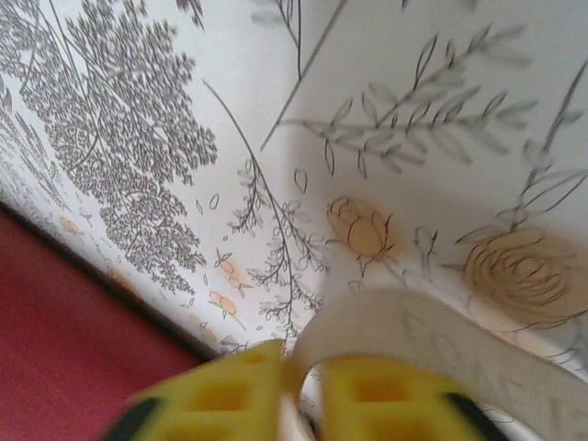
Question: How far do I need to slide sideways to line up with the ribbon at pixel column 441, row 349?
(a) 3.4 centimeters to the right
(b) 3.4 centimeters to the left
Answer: a

